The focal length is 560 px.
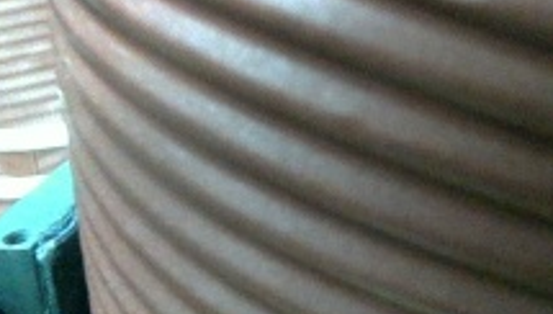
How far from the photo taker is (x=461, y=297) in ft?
0.149

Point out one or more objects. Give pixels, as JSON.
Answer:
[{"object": "ribbed brown cup", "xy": [451, 137]}]

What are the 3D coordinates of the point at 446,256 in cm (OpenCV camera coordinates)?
(1.4, 0.8, 4.5)

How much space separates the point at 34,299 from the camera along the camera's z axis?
71 millimetres

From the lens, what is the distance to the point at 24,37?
0.510 ft

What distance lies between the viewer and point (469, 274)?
0.147 feet

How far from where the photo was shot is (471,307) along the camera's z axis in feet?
0.150

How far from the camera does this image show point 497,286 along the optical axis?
4.5 cm

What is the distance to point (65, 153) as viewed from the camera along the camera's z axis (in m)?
0.159

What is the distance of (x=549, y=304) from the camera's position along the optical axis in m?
0.044

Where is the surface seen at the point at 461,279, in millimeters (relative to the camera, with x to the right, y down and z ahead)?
(15, 10, 45)
